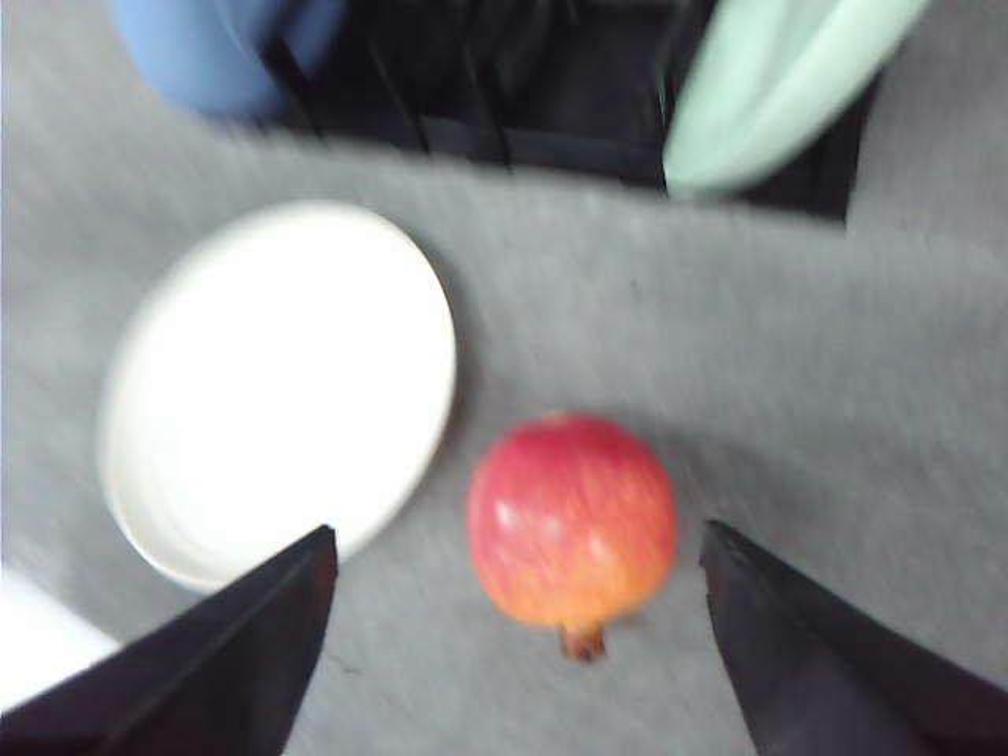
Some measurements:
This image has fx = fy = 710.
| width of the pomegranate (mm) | 76 |
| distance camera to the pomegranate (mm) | 233 |
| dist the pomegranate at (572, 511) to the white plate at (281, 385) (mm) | 212 |
